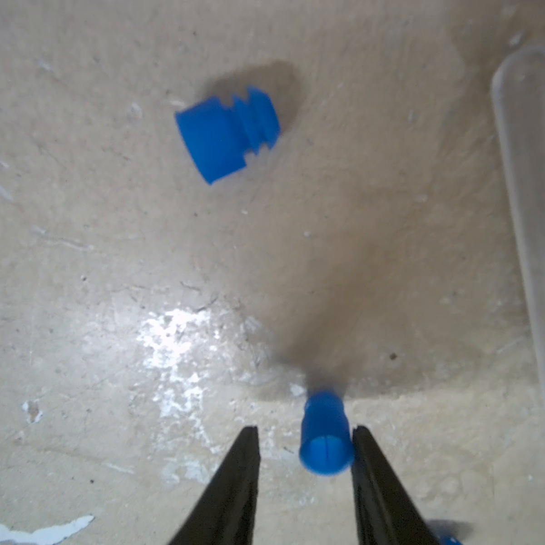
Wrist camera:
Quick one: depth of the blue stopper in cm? 8.9
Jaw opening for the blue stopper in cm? 1.5
